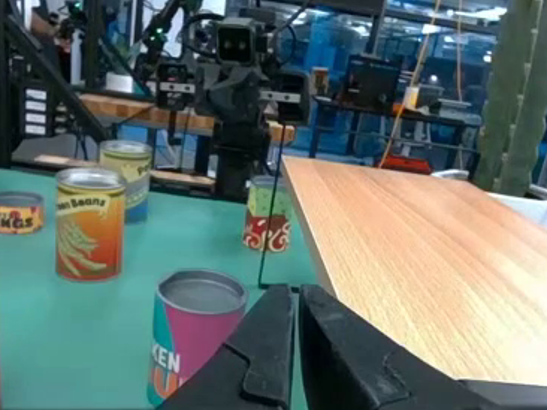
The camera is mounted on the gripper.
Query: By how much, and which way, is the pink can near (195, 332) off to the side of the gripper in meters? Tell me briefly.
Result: From here, 0.050m left.
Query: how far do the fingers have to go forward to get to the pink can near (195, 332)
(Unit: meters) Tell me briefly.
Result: About 0.163m along the axis.
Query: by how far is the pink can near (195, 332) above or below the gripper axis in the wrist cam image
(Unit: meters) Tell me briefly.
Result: Should be 0.110m down.
